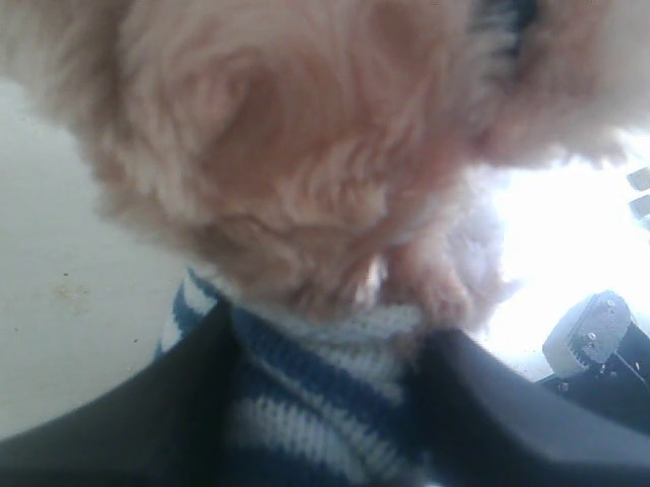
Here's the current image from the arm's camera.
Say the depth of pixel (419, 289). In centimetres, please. ~9.3 cm.
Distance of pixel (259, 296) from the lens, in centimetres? ~9.1 cm.
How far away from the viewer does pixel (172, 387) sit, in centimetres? ~7.6 cm.
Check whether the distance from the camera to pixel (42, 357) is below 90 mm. Nope.
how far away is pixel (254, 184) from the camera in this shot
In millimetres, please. ~85 mm.
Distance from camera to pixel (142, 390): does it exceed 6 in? Nope.
